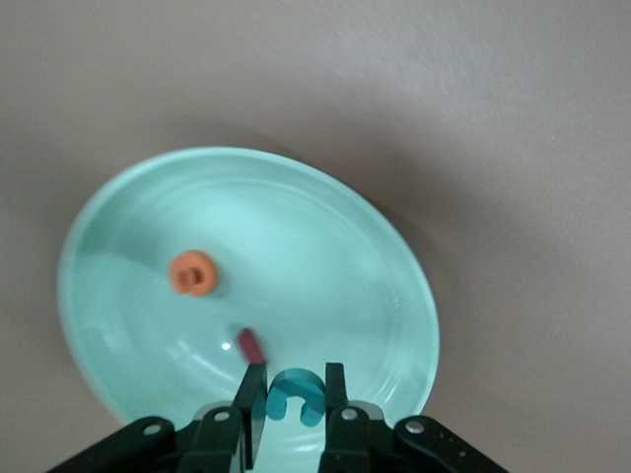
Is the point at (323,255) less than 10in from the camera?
yes

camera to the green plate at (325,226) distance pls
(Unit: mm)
184mm

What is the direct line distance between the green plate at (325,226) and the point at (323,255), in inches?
0.6in

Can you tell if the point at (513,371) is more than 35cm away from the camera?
no

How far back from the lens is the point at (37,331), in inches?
9.7in

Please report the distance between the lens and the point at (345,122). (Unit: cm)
17.7cm

